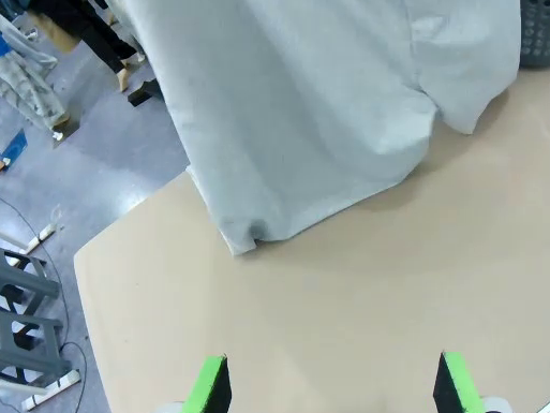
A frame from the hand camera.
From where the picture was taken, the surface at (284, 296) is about 0.480 meters away.
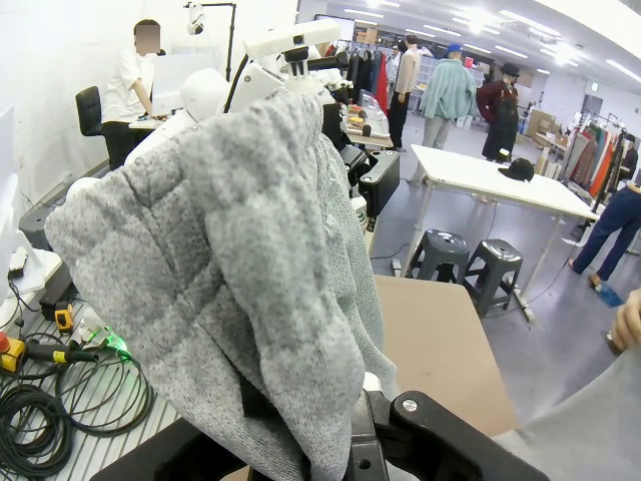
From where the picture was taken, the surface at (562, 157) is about 4.617 meters away.
